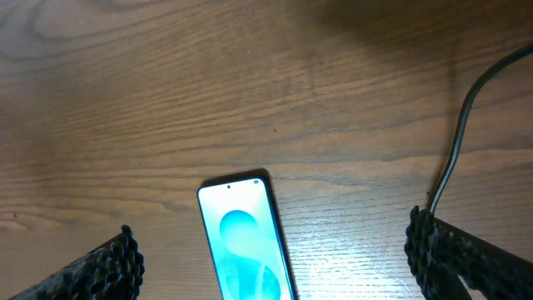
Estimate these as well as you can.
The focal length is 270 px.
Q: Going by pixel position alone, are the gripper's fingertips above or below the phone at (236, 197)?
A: below
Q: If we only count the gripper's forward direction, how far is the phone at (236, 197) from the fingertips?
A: 13.9cm
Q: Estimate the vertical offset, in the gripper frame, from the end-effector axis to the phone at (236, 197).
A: 7.5cm down
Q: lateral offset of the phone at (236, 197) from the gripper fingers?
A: 2.7cm left
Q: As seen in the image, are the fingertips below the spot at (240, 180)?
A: yes
